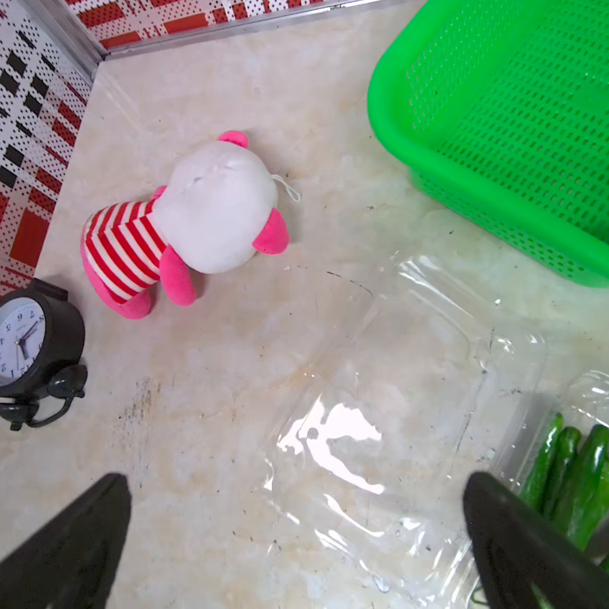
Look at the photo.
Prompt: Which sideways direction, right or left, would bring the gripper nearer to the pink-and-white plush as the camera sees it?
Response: left

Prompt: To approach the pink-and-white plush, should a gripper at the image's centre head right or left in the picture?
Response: left

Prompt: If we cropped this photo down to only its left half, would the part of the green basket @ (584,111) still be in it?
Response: no

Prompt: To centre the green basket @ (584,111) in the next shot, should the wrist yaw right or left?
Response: right

